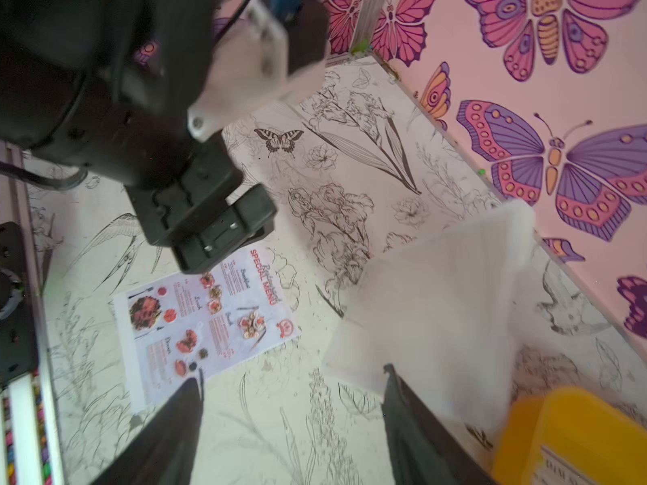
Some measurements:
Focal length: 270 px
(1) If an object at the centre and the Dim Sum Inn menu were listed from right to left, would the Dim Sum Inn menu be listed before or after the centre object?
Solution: After.
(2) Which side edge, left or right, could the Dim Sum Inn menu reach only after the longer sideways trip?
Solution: Right.
